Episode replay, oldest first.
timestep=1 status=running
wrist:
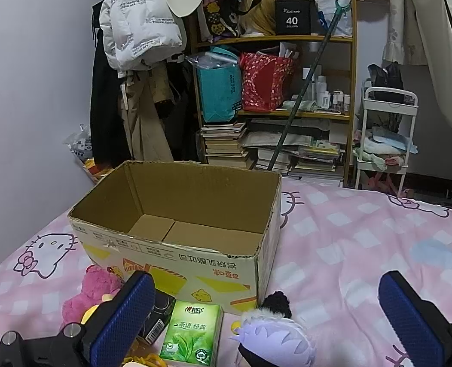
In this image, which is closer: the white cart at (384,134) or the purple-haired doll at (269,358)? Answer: purple-haired doll
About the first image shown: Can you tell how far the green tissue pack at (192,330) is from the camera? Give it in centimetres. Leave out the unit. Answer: 24.1
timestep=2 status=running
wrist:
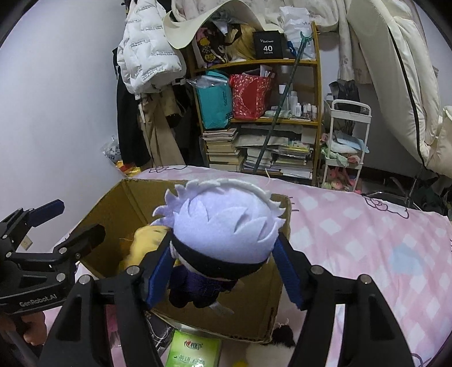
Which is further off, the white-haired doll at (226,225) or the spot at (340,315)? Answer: spot at (340,315)
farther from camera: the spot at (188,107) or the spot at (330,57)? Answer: spot at (188,107)
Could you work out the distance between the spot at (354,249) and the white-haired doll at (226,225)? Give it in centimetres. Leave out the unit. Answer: 25.7
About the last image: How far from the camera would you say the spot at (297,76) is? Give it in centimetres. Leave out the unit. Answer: 88.7
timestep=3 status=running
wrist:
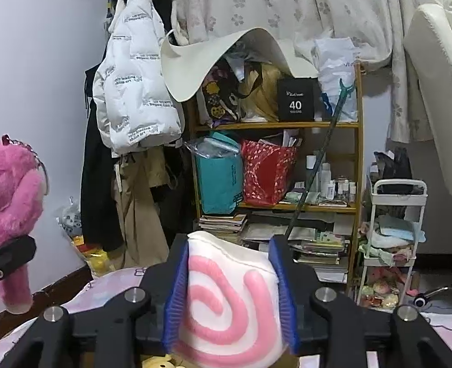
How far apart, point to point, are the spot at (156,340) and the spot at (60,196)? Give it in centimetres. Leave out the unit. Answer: 134.3
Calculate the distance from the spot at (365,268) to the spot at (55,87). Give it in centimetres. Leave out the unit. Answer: 152.8
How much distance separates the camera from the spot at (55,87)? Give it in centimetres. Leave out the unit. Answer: 108.6
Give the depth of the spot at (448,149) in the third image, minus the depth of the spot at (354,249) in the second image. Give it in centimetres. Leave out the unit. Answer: 47.3
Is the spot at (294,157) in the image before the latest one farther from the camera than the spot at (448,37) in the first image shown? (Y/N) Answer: Y
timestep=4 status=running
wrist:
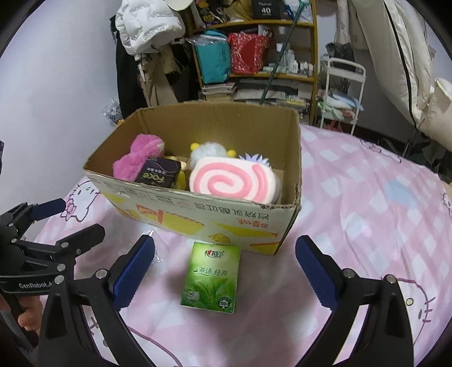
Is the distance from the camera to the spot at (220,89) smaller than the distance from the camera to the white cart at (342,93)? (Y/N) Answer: N
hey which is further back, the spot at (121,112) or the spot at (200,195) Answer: spot at (121,112)
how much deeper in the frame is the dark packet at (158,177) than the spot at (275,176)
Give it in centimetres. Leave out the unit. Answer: 5.6
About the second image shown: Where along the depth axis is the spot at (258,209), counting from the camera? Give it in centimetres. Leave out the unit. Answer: 9.2
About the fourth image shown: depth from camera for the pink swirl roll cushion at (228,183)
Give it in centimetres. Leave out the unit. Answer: 14.3
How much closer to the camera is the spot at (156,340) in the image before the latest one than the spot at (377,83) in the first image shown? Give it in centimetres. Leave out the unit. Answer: 68.3
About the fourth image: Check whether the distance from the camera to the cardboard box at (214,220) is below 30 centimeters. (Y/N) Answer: Y
